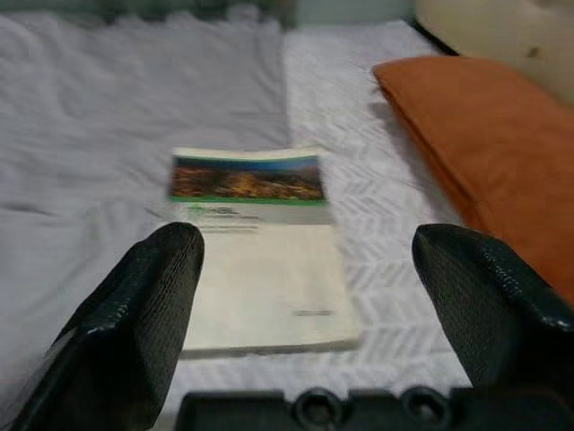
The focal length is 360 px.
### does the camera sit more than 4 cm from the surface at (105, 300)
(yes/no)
Yes.

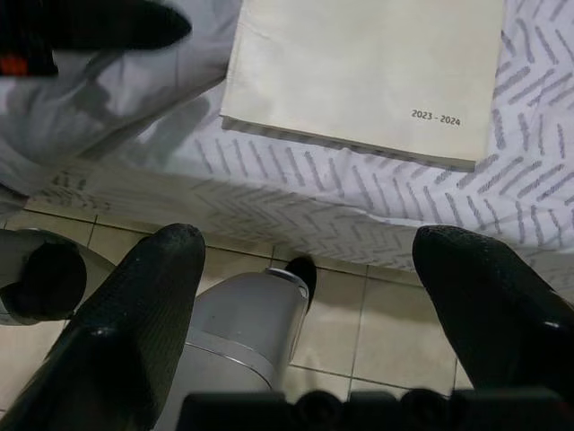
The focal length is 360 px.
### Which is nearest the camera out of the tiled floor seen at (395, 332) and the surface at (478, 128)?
The surface at (478, 128).

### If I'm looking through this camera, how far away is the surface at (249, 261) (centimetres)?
70.9 cm.

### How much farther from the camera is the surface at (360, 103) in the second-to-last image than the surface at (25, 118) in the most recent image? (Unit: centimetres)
42.9 cm.

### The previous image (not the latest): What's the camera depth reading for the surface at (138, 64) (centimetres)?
75.5 cm.

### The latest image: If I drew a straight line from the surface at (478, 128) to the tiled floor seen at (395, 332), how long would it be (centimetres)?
50.6 cm.

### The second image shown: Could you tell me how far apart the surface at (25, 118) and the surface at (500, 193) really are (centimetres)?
34.9 cm.

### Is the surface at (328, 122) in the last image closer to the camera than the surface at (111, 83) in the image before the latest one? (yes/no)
Yes.

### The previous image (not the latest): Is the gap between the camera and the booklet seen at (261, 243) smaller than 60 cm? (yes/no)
Yes.

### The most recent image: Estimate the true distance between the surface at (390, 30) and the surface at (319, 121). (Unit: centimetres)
9.1 cm.

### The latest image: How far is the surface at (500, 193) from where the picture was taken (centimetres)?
27.5 cm.

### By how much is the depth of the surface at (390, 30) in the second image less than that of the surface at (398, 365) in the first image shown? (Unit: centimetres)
5.2 cm.

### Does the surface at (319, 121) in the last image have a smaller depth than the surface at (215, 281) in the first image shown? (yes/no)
Yes.

